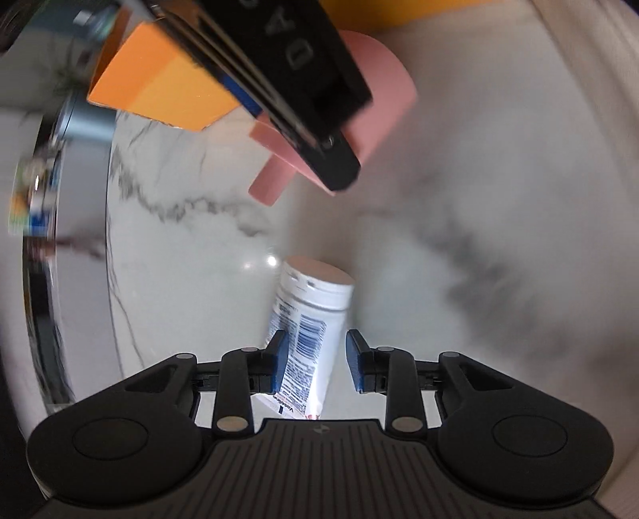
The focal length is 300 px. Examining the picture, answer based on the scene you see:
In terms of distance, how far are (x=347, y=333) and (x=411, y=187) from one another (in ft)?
0.237

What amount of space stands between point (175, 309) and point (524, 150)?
0.814ft

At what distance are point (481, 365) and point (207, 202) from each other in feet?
0.617

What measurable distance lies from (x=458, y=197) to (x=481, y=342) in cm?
6.3

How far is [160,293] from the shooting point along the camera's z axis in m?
0.227

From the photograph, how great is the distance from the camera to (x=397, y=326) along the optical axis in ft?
0.426

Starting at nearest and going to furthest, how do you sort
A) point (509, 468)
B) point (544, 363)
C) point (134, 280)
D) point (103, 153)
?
point (509, 468), point (544, 363), point (134, 280), point (103, 153)

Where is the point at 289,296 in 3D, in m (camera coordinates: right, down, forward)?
(-0.015, 0.013, 0.134)

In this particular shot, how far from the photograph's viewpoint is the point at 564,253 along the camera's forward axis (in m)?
0.092

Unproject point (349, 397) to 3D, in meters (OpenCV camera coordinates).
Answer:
(0.013, 0.065, 0.140)

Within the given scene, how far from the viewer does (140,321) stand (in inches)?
9.90

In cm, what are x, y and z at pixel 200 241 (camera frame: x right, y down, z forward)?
(-8.6, -1.9, 19.6)

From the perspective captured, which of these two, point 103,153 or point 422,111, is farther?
point 103,153

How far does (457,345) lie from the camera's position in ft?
0.381

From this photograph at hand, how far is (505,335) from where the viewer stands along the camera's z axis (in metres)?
0.106

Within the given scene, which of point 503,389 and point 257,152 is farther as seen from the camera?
point 257,152

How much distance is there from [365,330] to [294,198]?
7.8 cm

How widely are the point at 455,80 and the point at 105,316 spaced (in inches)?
63.12

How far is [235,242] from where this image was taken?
0.179m

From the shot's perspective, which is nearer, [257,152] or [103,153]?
[257,152]

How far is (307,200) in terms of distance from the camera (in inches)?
5.99

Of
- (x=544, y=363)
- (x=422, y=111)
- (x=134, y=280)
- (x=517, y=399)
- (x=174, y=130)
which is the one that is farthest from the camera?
(x=134, y=280)

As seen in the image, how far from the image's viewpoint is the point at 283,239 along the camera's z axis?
0.160 metres
